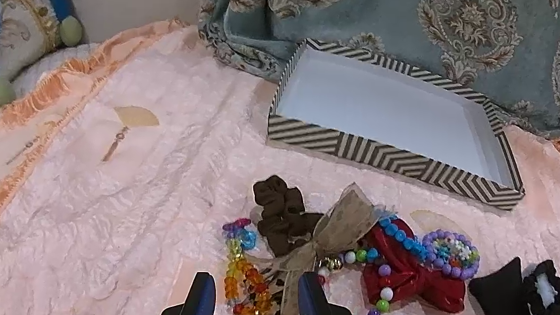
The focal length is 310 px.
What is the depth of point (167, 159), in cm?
31.1
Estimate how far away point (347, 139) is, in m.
0.308
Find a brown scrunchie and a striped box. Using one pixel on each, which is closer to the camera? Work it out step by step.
Brown scrunchie: at (286, 227), depth ≈ 24.9 cm
Striped box: at (292, 132), depth ≈ 32.5 cm
Comparison: 24.9 < 32.5
Answer: brown scrunchie
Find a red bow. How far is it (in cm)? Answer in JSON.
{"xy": [409, 277], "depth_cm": 21.4}
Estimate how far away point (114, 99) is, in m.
0.374
